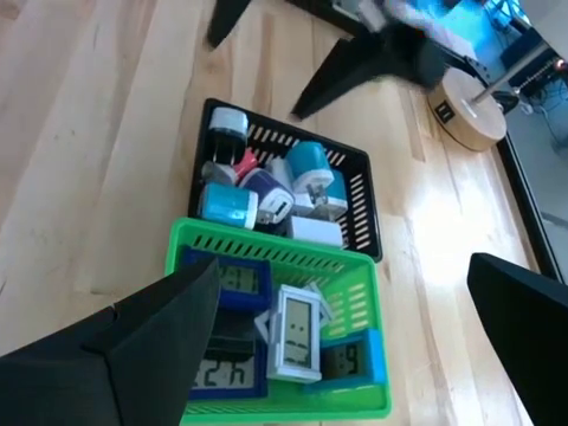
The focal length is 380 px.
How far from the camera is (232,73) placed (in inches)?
15.97

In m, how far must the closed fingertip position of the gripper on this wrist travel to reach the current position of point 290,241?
0.16

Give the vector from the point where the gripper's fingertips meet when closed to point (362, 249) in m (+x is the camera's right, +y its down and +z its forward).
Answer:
(0.046, 0.012, 0.214)

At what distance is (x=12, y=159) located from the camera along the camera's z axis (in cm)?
27.3

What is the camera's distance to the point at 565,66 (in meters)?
2.94

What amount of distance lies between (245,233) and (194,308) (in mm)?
167

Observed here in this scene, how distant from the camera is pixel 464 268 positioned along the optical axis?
430 millimetres

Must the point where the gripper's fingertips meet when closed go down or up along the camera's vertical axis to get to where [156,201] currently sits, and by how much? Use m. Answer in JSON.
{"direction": "up", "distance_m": 0.027}

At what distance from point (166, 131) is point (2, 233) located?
13.9cm

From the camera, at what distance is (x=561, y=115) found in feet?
10.10

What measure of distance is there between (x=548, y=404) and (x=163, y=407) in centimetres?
7.7

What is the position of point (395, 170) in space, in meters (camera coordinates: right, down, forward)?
(0.135, -0.051, 0.456)

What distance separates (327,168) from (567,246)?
265.9cm

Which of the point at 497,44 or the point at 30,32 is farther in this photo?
the point at 497,44

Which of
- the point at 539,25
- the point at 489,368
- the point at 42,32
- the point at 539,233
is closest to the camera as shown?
the point at 42,32

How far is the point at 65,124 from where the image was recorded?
0.985ft

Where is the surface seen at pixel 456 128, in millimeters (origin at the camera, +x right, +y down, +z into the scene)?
(252, -124, 543)

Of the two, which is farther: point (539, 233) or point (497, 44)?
point (497, 44)

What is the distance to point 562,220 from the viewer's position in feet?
7.92

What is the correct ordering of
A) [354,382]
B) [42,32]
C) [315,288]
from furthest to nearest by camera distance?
[42,32]
[315,288]
[354,382]

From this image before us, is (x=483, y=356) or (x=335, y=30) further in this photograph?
(x=335, y=30)

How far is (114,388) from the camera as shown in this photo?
6.2 cm

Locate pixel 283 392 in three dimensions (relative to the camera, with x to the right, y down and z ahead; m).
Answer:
(0.000, 0.125, 0.271)

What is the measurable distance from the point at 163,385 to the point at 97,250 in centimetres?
21.7

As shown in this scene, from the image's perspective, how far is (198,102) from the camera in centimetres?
36.8

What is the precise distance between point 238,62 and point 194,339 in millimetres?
380

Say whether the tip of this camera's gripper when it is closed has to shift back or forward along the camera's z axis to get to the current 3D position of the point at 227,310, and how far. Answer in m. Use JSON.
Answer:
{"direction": "forward", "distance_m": 0.150}
